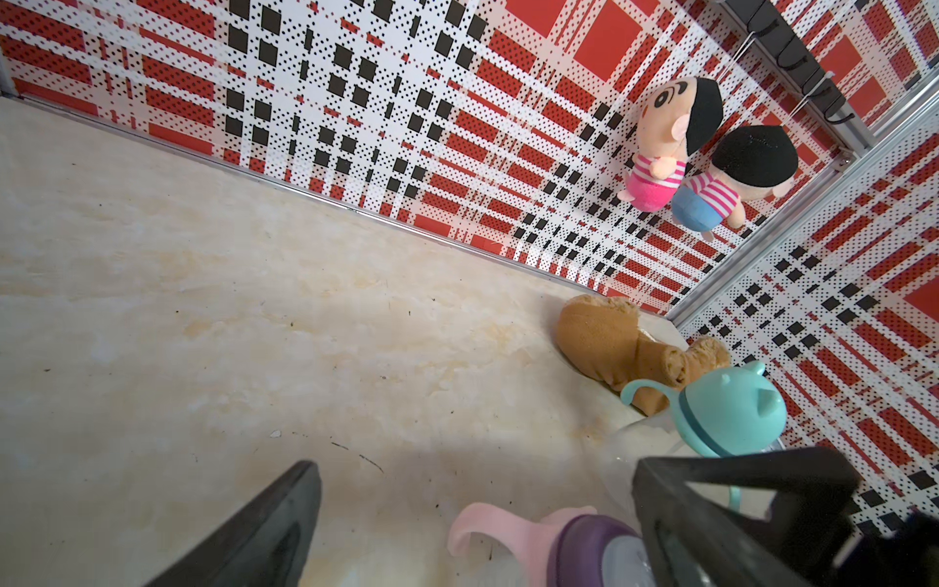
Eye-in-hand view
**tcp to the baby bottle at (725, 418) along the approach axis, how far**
The baby bottle at (725, 418) is 13.9 centimetres ahead.

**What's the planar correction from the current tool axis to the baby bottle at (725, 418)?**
Go 21.1 centimetres right and 12.8 centimetres down.

